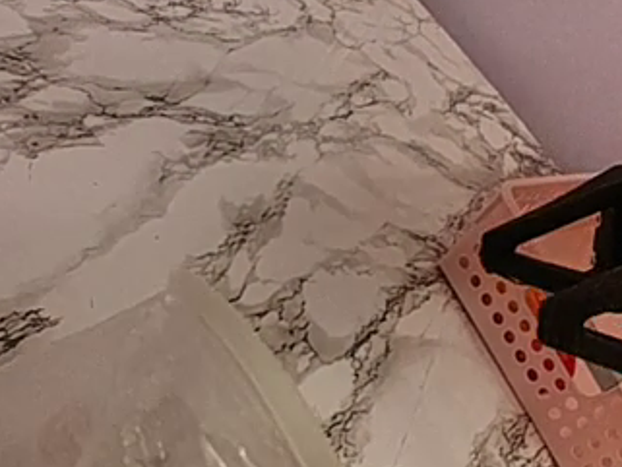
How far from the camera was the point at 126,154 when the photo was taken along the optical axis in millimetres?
372

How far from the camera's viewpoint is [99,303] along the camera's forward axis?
305mm

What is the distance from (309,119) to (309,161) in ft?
0.155

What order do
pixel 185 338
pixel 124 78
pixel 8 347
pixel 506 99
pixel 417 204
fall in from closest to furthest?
pixel 8 347 → pixel 185 338 → pixel 124 78 → pixel 417 204 → pixel 506 99

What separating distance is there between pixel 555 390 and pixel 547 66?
44.2 cm

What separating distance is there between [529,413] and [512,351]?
0.044 meters

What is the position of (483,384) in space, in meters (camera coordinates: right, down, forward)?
(0.111, 0.098, 0.404)

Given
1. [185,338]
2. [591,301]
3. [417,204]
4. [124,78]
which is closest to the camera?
[591,301]

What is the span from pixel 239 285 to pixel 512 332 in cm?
18.1

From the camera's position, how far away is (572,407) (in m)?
0.375

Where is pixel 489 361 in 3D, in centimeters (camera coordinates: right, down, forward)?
(11.9, 8.6, 42.1)

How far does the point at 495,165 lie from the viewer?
58.9 cm

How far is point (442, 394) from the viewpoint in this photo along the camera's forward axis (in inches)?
15.04

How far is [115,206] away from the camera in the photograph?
34.5 centimetres

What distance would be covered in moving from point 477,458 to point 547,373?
0.073m

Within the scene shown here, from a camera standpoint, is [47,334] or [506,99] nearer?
[47,334]

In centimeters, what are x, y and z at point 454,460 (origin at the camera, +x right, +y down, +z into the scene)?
(8.2, 13.1, 35.5)

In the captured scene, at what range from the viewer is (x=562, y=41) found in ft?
2.227

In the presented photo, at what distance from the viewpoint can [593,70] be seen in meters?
0.660

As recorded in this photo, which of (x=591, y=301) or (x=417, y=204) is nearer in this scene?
(x=591, y=301)

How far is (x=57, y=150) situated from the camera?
34.7 centimetres

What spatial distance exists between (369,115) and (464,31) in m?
0.312

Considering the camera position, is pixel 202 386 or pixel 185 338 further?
pixel 185 338
